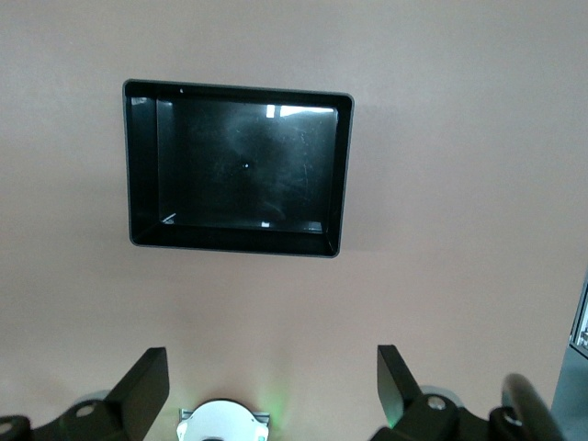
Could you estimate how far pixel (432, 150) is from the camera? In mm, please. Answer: 602 millimeters.
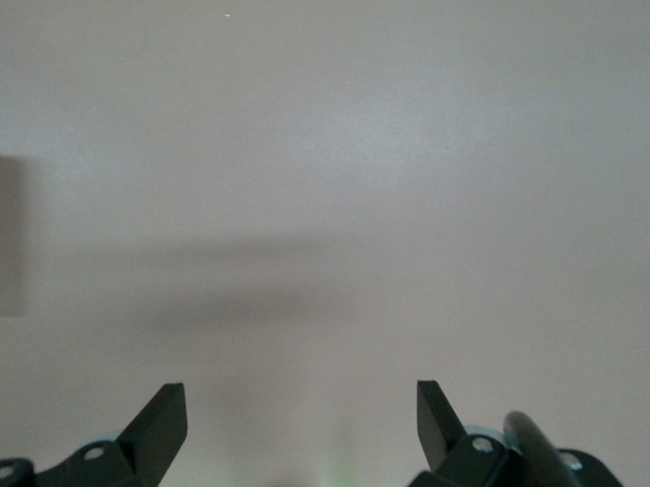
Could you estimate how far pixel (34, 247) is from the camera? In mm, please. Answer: 612 millimeters.
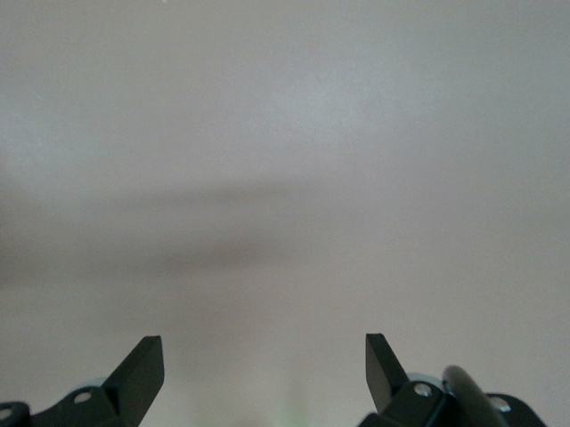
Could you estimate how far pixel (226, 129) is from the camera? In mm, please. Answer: 540 millimeters.
